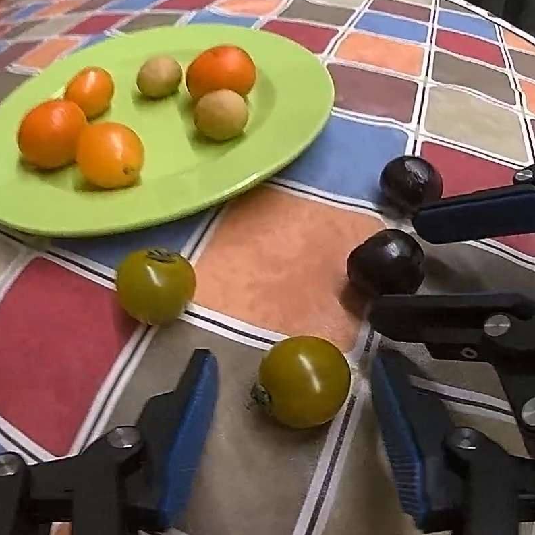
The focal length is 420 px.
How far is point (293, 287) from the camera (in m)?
0.16
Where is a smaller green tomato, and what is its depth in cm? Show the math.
Position in the image: (154, 281)
Edge pixels: (155, 247), (155, 324)
Span in the image = 324 − 247 = 77 px
Actual span ≈ 2.6 cm
Depth = focal length × actual span ÷ span in the image = 420 × 2.6 ÷ 77 = 14.2 cm
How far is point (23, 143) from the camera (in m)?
0.17
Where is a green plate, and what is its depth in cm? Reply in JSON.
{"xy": [187, 175], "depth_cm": 17.7}
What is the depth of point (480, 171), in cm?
20.6
